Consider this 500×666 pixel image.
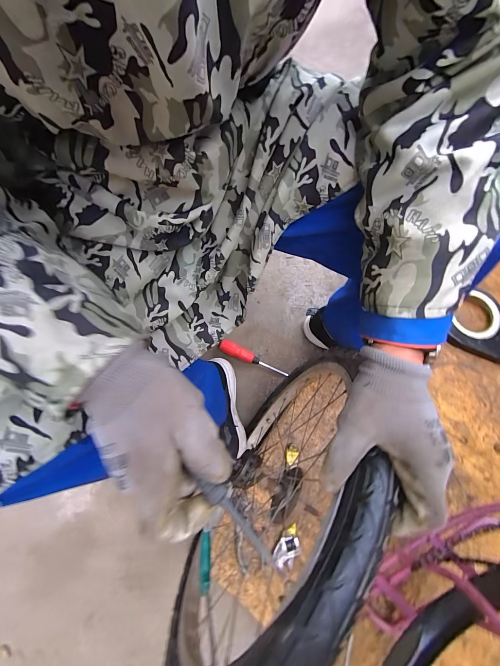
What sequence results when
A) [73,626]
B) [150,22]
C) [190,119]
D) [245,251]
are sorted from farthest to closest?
[73,626], [245,251], [190,119], [150,22]

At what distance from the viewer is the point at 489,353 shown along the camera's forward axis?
27.98 inches

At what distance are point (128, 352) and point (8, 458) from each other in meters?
0.157

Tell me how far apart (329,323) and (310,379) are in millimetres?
149

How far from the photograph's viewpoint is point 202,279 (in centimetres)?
37.9

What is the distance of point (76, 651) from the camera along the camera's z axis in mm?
531

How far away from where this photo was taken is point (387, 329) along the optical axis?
0.801ft

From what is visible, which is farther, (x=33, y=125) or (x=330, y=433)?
(x=330, y=433)

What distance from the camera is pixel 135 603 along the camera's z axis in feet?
1.855

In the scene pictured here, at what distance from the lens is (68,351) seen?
0.182 m

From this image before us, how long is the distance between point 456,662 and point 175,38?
0.975 metres

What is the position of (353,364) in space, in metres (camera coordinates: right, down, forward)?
(0.135, 0.041, 0.367)

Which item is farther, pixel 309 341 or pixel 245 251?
pixel 309 341

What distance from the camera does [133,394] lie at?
0.629 feet

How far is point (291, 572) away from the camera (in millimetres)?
569

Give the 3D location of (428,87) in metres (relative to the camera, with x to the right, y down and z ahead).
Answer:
(0.131, -0.181, 0.207)

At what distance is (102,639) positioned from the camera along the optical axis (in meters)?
0.541

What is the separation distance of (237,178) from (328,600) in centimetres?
39.5

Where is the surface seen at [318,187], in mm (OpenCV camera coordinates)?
(77, -163, 315)

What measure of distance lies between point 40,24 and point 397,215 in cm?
25.2

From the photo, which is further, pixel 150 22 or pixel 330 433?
pixel 330 433

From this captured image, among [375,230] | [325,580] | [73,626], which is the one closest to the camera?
[325,580]

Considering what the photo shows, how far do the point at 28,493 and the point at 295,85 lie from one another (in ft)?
1.693
